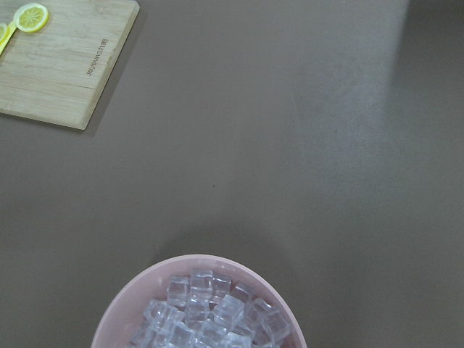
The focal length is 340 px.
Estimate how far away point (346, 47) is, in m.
0.47
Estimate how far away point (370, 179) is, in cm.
40.6
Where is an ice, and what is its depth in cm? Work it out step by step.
Location: (177, 289)
Endpoints: (177, 276), (177, 306)
Span in the image = 306 - 276 = 30 px
True span ≈ 3.0 cm
Distance from the camera = focal length × true span / span in the image = 340 × 3.0 / 30 = 34.0 cm
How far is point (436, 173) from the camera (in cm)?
39.3
